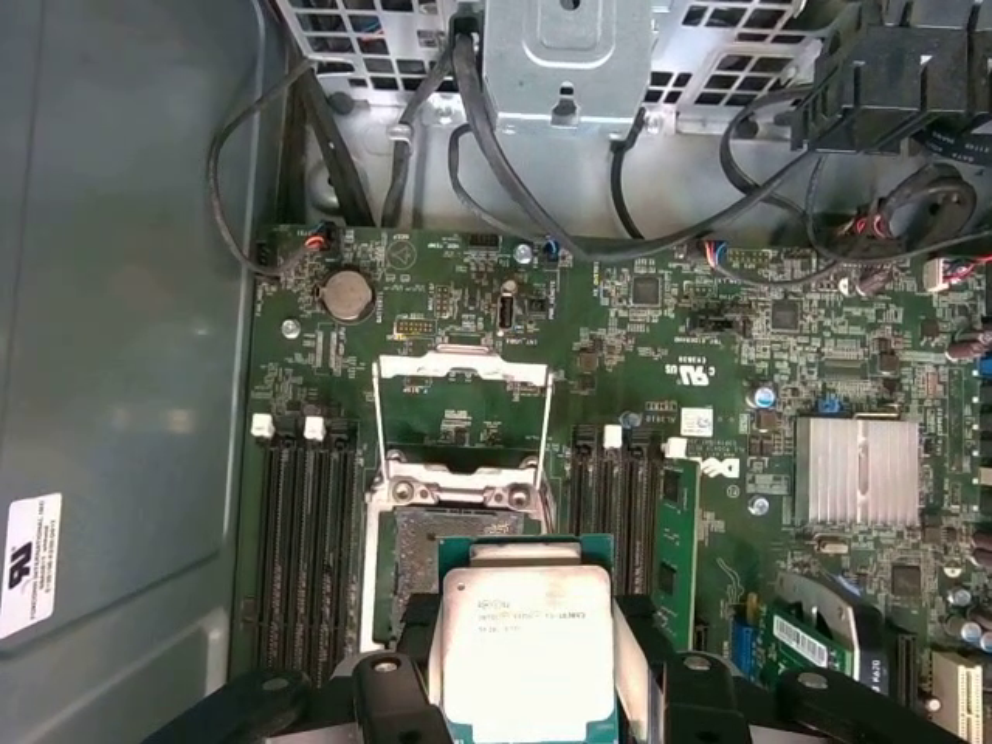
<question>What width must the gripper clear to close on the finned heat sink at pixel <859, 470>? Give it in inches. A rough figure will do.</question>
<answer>2 in</answer>
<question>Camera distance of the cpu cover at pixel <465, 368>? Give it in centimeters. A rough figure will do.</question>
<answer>25 cm</answer>
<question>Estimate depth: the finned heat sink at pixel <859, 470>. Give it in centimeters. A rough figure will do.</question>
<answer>24 cm</answer>
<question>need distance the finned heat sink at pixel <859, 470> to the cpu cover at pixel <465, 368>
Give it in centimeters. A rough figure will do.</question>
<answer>16 cm</answer>
